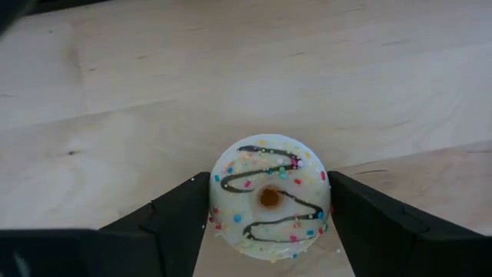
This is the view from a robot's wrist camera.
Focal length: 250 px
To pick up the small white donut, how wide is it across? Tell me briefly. Probably around 4.4 cm.
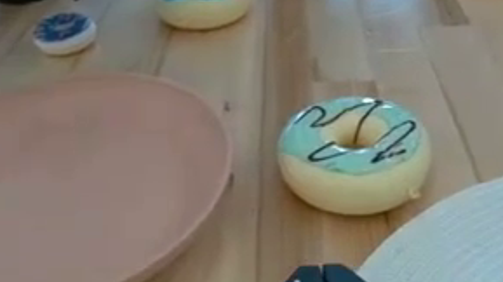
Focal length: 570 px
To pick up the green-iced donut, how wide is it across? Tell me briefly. Probably around 8.2 cm.
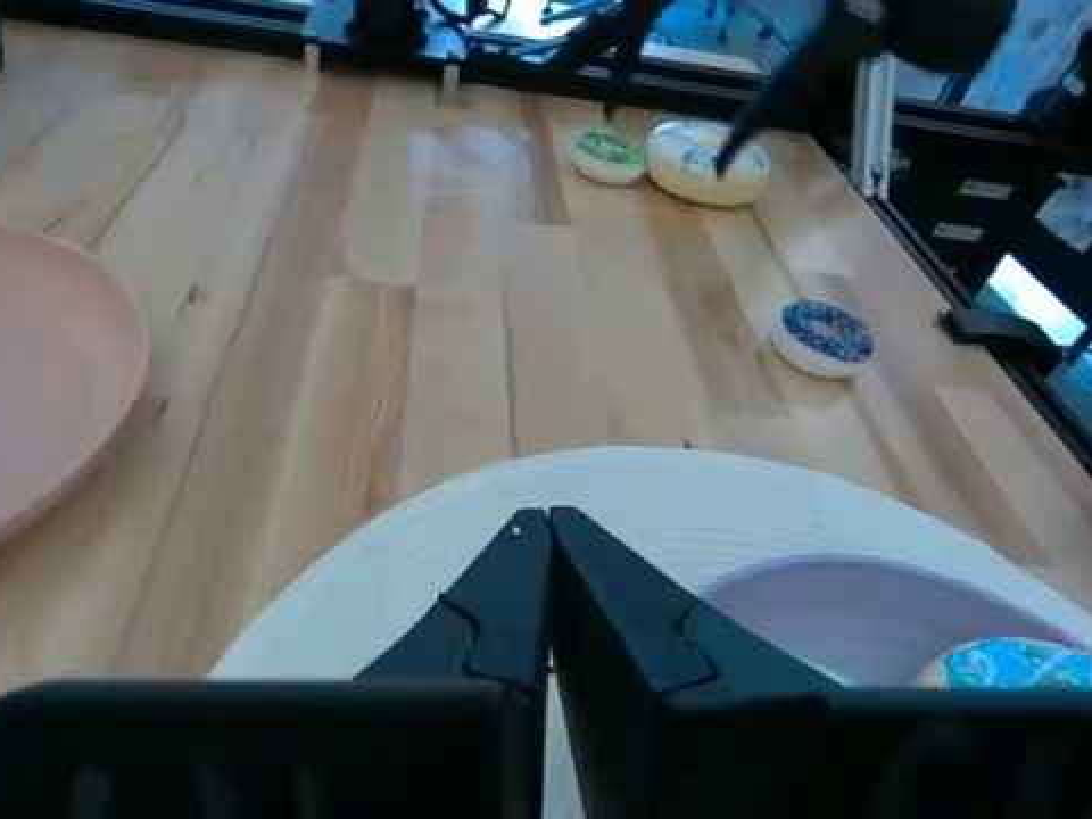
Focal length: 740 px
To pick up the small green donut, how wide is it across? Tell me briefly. Probably around 5.1 cm.
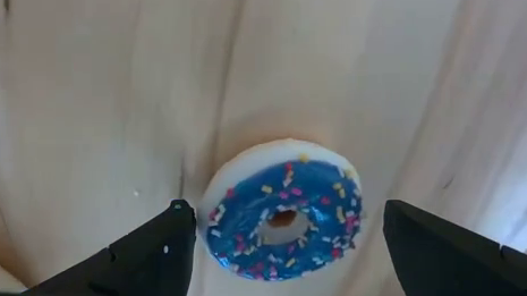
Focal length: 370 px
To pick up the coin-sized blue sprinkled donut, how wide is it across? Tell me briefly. Probably around 4.5 cm.
